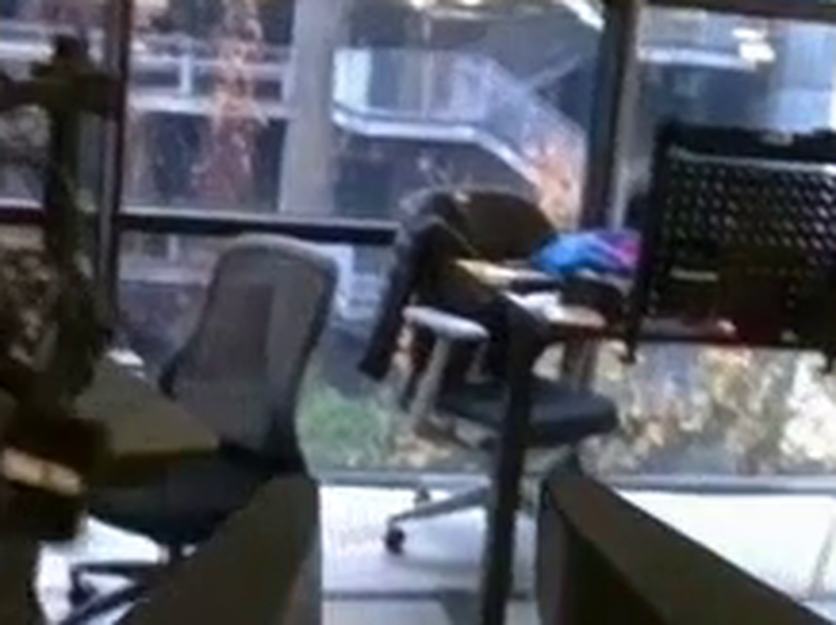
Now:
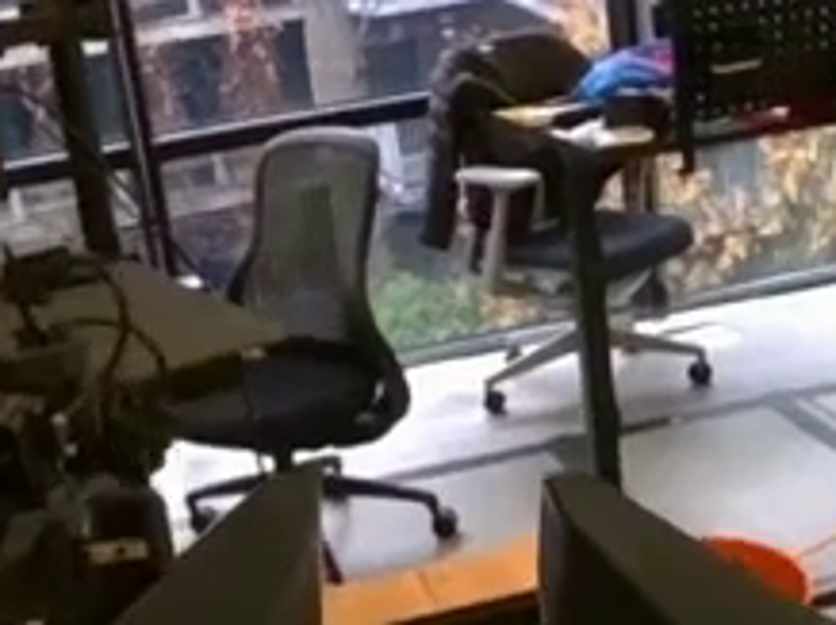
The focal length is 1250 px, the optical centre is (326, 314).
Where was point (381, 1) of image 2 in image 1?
[367, 121]
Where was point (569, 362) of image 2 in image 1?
[474, 516]
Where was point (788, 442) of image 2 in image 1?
out of view
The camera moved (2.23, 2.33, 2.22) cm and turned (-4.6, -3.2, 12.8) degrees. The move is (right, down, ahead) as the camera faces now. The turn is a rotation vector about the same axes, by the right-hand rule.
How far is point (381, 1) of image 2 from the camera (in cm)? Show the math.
Same point in image 1: (367, 121)
Lens distortion: small
Corrected for the turn = (367, 121) rotated by (4.6, 3.2, -12.8) degrees = (382, 5)
Disparity in y = 5 - 1 = 4 px, too small to triangulate
Depth: about 386.0 cm
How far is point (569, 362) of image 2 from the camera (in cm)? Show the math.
Same point in image 1: (474, 516)
Lens distortion: small
Corrected for the turn = (474, 516) rotated by (4.6, 3.2, -12.8) degrees = (573, 371)
Disparity in y = 371 - 362 = 9 px, too small to triangulate
Depth: about 392.5 cm
